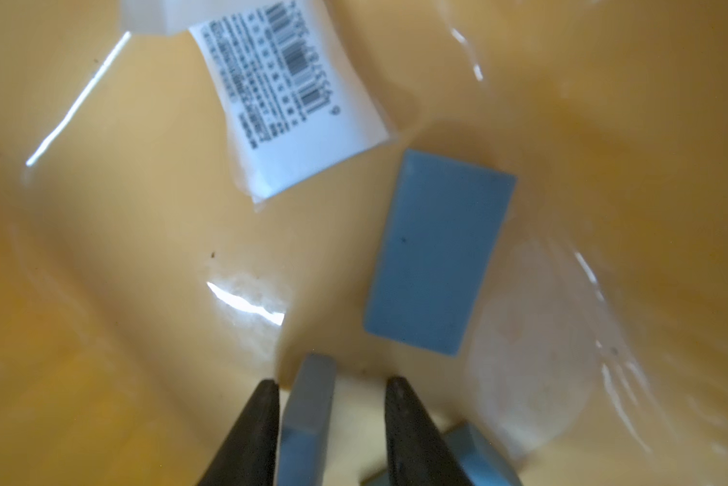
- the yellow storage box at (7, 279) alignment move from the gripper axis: left: 9.3 cm; up: 3.0 cm
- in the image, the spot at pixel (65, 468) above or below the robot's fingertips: below
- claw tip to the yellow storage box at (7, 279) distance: 9.9 cm
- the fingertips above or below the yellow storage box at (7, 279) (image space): below
